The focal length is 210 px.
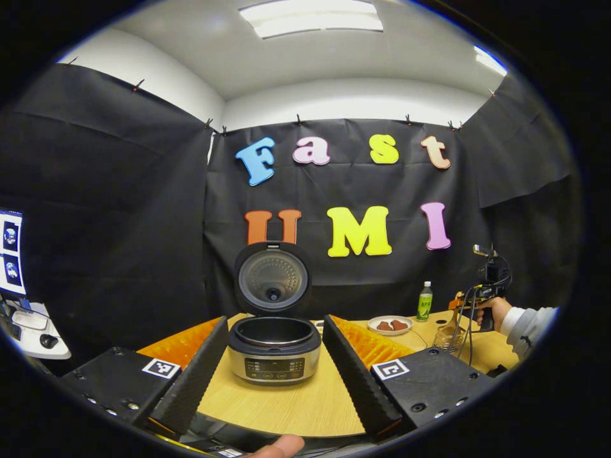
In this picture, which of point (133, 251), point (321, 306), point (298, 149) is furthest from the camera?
point (298, 149)

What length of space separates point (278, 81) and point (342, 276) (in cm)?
250.3

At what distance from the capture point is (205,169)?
1160 millimetres

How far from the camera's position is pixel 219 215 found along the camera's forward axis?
113.5 centimetres

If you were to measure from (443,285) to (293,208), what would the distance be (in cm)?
103.8

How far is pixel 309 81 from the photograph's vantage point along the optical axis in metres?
1.816

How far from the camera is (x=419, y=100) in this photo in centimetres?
130.0

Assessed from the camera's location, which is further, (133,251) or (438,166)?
(438,166)

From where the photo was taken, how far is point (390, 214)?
1.089m

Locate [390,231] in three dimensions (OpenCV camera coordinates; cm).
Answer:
(47.7, 1.7, 106.6)

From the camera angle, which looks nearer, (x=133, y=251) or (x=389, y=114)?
(x=133, y=251)

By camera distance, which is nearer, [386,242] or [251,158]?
[386,242]

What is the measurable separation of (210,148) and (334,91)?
151.7 cm

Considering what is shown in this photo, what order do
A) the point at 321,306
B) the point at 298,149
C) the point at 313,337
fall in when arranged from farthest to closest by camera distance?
the point at 298,149, the point at 321,306, the point at 313,337

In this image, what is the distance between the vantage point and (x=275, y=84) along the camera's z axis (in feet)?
6.154

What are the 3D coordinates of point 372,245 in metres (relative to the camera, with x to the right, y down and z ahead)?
(0.369, 0.099, 1.064)

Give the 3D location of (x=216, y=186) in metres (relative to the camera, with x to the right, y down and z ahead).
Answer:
(-0.563, -0.314, 1.174)

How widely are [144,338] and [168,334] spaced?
0.504ft

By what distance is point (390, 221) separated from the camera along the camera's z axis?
1.079 metres

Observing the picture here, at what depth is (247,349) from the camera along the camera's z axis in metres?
0.333

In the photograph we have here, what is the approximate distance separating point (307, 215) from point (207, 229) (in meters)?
0.604

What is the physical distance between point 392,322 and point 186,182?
135.6 centimetres

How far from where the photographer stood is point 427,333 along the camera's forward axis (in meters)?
0.591
